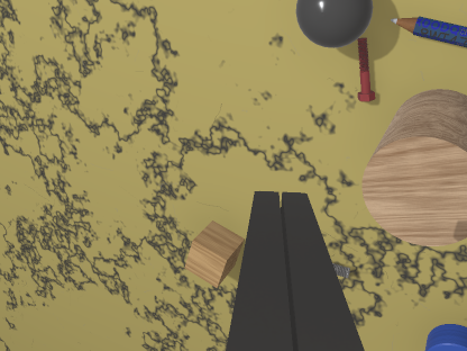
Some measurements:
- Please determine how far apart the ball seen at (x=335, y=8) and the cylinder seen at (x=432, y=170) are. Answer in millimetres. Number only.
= 97
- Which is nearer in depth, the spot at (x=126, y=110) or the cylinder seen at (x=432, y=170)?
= cylinder seen at (x=432, y=170)
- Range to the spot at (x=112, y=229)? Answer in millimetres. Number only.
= 463
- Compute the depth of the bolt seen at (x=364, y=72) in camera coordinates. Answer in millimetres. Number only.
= 283
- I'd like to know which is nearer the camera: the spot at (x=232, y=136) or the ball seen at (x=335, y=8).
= ball seen at (x=335, y=8)
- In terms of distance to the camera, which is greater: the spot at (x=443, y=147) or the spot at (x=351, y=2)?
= spot at (x=351, y=2)
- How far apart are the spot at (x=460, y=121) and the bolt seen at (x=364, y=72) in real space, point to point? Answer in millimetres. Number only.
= 71
